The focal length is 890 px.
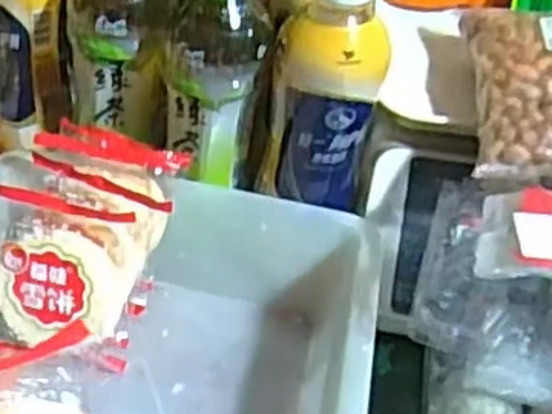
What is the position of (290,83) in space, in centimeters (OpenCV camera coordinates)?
(0.6, -7.1, 52.2)

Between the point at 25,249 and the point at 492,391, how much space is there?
262mm

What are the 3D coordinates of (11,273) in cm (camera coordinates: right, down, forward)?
(-15.7, 4.0, 51.3)

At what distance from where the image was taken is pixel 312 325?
1.916ft

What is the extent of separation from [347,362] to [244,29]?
200mm

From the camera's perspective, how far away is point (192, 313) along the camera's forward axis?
1.904 ft

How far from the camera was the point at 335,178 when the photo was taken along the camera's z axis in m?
0.58

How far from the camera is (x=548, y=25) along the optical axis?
0.59 meters

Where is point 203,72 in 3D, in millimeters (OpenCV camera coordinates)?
(-44, -80, 532)

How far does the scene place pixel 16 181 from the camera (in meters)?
0.56

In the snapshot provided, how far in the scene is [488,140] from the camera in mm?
541

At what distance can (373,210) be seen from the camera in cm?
58.7

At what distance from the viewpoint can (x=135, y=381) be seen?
530mm

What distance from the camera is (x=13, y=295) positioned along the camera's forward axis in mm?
514
